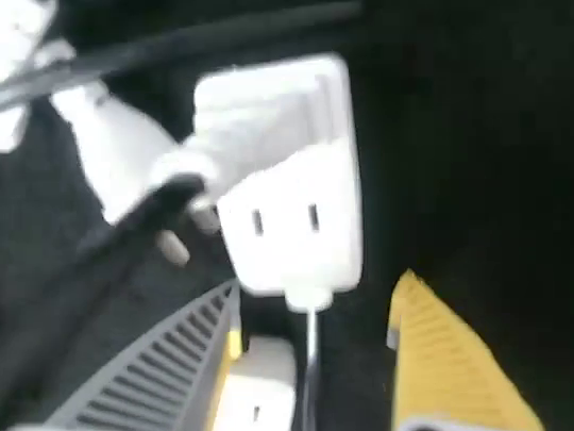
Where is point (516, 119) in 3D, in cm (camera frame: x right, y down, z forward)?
(5.1, -2.2, 11.1)

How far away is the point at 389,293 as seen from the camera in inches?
5.09

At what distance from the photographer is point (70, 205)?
120 millimetres

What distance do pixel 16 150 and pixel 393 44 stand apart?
0.091 meters

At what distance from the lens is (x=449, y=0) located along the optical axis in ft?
0.332

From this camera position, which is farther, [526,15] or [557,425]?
[557,425]

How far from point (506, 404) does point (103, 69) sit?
102mm

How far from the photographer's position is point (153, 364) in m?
0.091

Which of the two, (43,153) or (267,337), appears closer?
(43,153)

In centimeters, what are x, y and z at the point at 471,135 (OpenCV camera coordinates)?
(4.2, -1.8, 11.2)

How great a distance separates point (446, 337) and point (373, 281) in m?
0.028

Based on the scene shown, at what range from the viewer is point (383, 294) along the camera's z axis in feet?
0.425

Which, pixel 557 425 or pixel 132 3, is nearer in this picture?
pixel 132 3

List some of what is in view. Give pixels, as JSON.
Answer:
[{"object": "white plug", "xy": [122, 165]}]

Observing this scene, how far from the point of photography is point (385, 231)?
122mm

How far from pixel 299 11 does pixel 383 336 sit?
8.7 centimetres

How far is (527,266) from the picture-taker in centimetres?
12.6

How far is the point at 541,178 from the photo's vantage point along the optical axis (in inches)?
4.58
